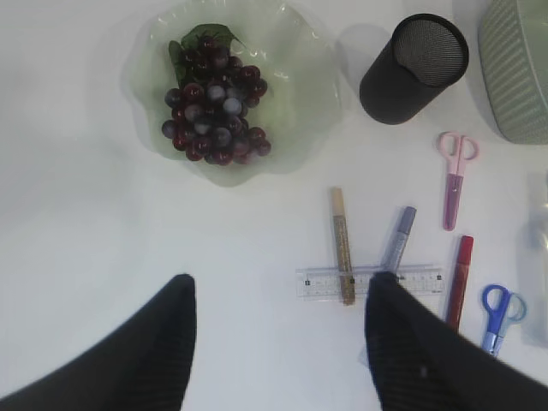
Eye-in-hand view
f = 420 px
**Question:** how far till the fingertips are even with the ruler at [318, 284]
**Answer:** 11.5 in

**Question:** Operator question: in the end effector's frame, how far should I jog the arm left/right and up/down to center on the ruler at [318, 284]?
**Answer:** 1.7 in to the right, 7.3 in down

